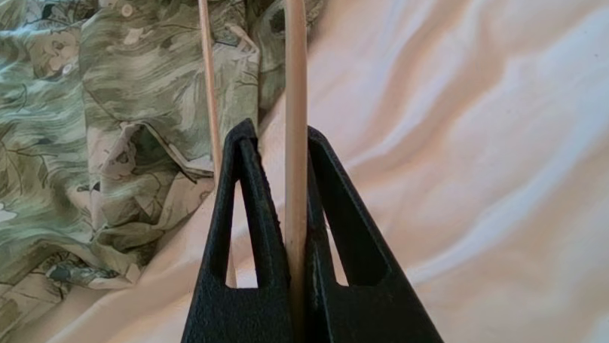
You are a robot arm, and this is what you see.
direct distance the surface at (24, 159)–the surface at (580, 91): 38.2cm.
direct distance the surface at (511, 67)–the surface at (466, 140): 4.8cm.
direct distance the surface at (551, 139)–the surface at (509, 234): 5.1cm.
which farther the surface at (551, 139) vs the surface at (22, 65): The surface at (22, 65).
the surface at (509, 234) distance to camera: 23.4cm.
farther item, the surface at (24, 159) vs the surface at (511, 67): The surface at (24, 159).
